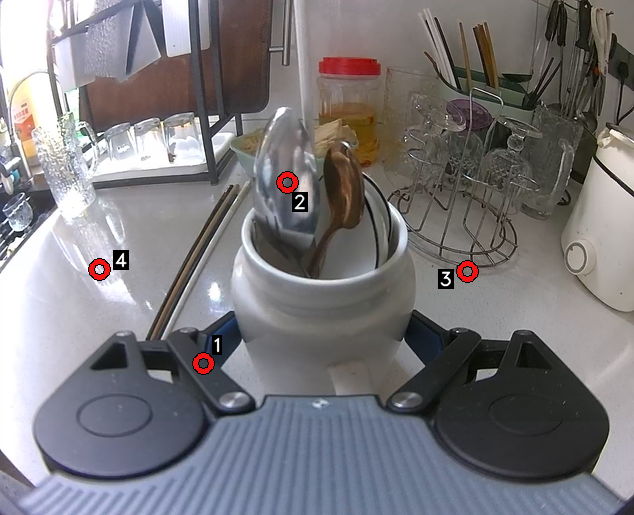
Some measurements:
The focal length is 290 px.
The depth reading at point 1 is 6.8 centimetres.
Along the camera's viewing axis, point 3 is 27.4 centimetres out.
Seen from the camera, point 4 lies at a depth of 26.4 centimetres.
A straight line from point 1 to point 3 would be 27.4 centimetres long.
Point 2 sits 9.0 centimetres from the camera.
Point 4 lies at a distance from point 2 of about 30.1 centimetres.
